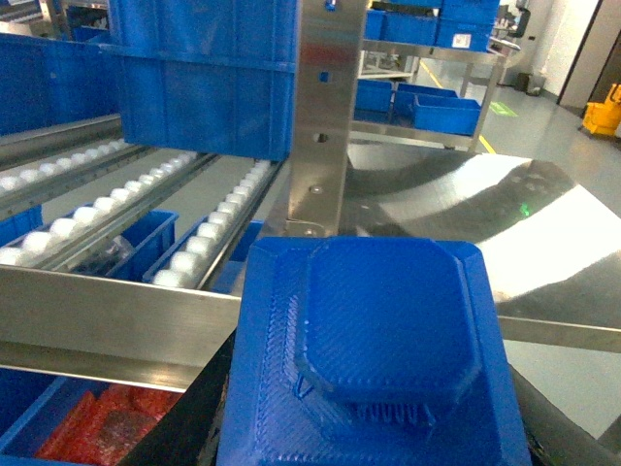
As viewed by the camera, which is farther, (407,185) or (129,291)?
(407,185)

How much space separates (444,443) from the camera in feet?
0.19

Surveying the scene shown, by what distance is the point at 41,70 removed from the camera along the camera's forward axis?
716 millimetres

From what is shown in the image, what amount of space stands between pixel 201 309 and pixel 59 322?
4.60 inches

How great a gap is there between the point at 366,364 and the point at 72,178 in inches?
27.24

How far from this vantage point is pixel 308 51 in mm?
304

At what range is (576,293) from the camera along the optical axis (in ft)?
1.71

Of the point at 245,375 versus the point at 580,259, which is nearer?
the point at 245,375

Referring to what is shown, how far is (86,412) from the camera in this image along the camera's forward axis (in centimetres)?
71.0

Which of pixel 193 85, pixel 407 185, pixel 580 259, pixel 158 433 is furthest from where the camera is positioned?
pixel 407 185

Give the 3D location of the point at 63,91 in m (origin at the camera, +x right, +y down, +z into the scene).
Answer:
(-0.507, -0.299, 0.770)

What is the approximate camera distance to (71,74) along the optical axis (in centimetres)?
78.2

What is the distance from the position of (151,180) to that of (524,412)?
60.2cm

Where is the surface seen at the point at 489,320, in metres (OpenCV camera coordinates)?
(0.029, 0.013, 0.067)

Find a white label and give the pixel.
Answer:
[459,40]

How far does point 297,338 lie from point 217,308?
0.767ft

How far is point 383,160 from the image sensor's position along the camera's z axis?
0.90 m

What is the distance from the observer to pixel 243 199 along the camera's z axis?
554 millimetres
